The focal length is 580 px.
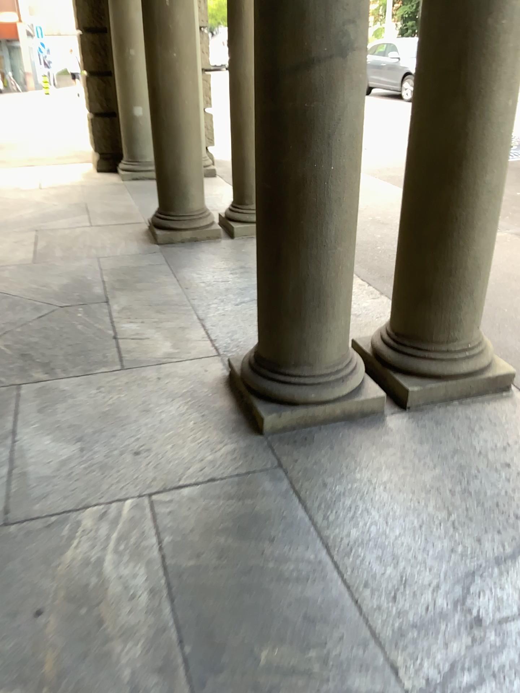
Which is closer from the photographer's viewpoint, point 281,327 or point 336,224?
point 336,224

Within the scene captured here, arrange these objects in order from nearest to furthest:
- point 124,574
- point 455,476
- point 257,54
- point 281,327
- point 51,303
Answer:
point 124,574 < point 257,54 < point 455,476 < point 281,327 < point 51,303

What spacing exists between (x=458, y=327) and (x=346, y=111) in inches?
43.5

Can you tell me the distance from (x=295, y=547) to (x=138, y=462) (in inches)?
29.0

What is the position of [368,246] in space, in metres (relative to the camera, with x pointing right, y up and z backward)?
(0.88, 0.74, -4.65)

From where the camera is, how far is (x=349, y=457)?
2.31 m

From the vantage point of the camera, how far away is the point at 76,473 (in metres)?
2.21

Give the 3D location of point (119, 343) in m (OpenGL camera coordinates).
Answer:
(-0.78, -0.03, -3.22)

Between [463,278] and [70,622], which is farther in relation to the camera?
[463,278]

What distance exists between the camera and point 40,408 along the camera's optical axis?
8.63 feet

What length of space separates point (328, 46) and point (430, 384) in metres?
1.49

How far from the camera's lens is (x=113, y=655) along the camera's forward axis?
1541 mm

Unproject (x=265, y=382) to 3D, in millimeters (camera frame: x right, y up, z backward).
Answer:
(28, -182, -2467)

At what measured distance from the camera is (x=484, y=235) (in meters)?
2.41

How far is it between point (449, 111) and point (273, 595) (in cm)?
185

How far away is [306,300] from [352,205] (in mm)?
404

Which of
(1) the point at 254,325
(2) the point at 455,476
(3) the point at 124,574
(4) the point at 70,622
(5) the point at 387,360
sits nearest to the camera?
(4) the point at 70,622

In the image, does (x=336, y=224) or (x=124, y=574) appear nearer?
(x=124, y=574)

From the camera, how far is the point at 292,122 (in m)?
2.04

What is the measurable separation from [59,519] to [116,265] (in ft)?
9.08

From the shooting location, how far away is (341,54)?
193 centimetres

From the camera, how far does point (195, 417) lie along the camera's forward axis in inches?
101

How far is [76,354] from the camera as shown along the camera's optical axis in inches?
123
